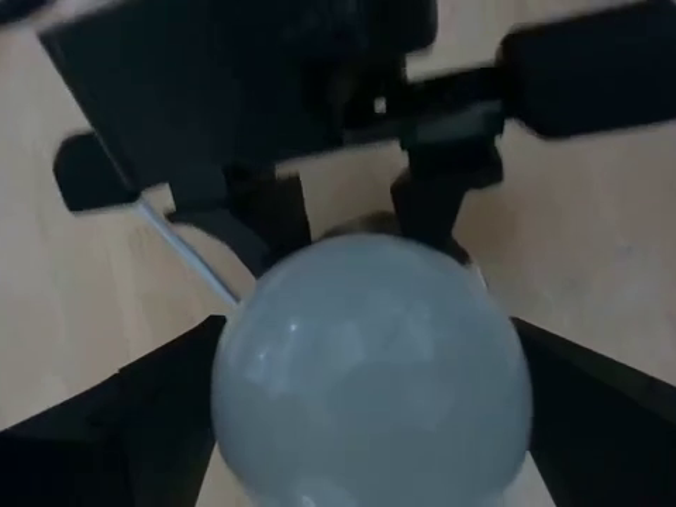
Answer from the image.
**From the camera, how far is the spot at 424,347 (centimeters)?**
About 7.6 cm from the camera.

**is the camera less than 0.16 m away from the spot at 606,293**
no

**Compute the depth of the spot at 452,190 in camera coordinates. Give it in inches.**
I'd say 5.1 in.

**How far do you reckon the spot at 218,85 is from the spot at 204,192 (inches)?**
2.7 in or so.

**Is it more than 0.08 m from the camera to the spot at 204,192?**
yes

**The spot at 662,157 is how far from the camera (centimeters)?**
Around 21.0 cm.

